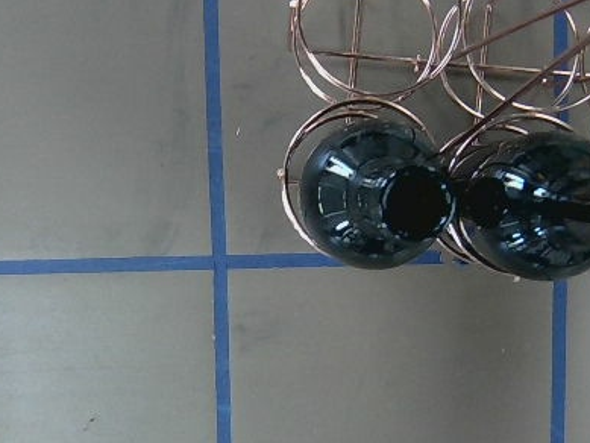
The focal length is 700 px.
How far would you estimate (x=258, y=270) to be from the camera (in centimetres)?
48.7

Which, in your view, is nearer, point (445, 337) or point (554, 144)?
point (554, 144)

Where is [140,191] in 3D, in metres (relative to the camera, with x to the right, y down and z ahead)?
(-0.106, -0.020, 0.484)

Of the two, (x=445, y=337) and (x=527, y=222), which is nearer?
(x=527, y=222)

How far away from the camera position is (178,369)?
0.489 m

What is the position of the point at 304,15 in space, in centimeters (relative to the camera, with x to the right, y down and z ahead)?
(0.6, -13.8, 48.1)

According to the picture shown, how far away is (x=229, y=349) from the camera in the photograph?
0.488 m

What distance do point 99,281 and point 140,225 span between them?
0.159 ft

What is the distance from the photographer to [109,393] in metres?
0.489

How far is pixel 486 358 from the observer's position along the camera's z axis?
1.608ft

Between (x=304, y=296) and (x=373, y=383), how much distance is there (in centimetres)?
7.9

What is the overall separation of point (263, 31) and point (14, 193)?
0.202m

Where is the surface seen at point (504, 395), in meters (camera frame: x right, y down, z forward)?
(0.149, 0.124, 0.491)

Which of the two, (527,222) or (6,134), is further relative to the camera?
(6,134)

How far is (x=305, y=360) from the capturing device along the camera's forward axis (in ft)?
1.605

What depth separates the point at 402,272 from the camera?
48.7 centimetres

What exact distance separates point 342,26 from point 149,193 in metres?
0.173

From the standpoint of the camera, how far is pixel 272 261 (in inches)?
19.17

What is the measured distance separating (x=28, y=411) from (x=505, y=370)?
0.338m

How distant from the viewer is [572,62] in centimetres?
48.0

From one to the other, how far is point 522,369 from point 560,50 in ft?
0.729
